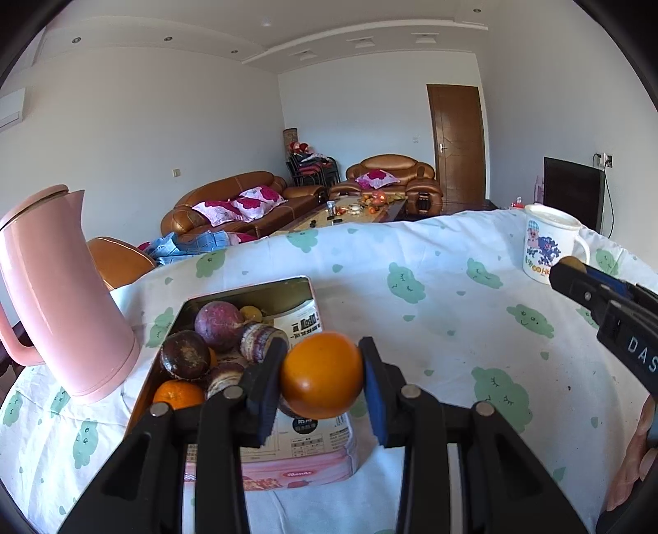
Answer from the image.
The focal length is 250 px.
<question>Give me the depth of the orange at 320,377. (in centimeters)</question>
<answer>Around 9.0cm.</answer>
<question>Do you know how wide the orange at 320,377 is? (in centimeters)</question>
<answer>Best guess: 3.4cm.</answer>
